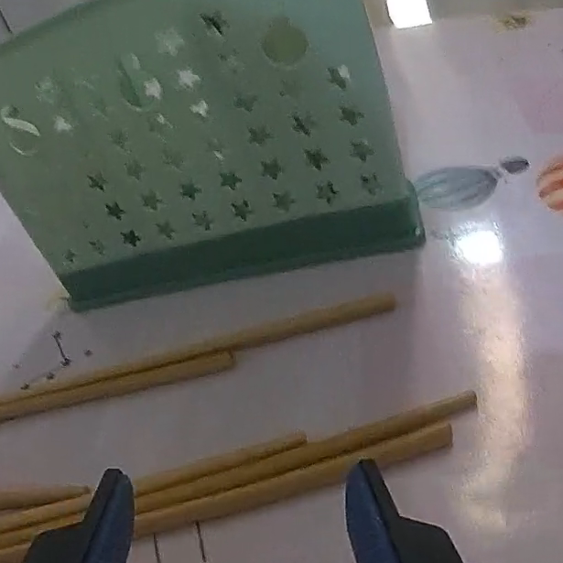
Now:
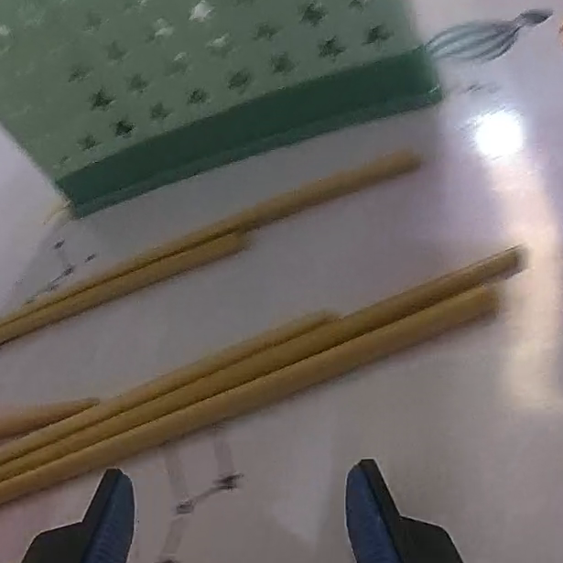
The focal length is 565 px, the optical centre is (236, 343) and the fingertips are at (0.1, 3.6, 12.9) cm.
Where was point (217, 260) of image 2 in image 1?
[208, 375]
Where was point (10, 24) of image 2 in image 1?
[42, 127]
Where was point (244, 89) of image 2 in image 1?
[246, 218]
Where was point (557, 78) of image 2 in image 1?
[529, 228]
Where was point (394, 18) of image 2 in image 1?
[388, 171]
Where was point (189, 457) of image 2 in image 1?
[173, 548]
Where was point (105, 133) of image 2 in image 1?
[114, 240]
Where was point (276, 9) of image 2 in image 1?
[284, 151]
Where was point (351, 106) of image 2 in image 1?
[340, 244]
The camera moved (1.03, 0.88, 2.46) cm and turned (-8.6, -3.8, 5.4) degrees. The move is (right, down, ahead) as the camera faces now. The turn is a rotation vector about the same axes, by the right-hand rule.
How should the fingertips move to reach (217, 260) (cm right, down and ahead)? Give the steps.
Match in image 1: (208, 375)
Lens distortion: small
Without the rotation = (208, 375) rotated by (8.6, 3.8, -5.4) degrees = (245, 291)
Parallax in y = 291 - 260 = 31 px
Pixels from centre = 291 - 343 = -52 px
Depth = (focal length × move down - pixels from centre × move ahead) / parallax = (565 × 0.88 - (-52) × 2.46) / 31 = (497.2 - (-127.92)) / 31 = 625.12 / 31 = 20.2 cm
Right of the camera = (x - centre x) × depth / focal length = (217 - 236) × 20.2 / 565 = -0.7 cm
Down from the camera = (y - centre y) × depth / focal length = (260 - 343) × 20.2 / 565 = -3.0 cm
Offset = (right, down, depth) - fingertips = (-0.7, -3.0, 20.2) - (0.1, 3.6, 12.9) = (-0.8, -6.6, 7.3) cm
Between the fingers? no
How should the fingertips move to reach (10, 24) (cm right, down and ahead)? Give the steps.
Match in image 1: (42, 127)
Lens distortion: too large to triangulate
Estimated depth ≈ 17.8 cm
Right of the camera ≈ -8.6 cm
Down from the camera ≈ -12.2 cm
Offset = (right, down, depth) - fingertips = (-8.6, -12.2, 17.8) - (0.1, 3.6, 12.9) = (-8.7, -15.8, 4.9) cm
Between the fingers? no
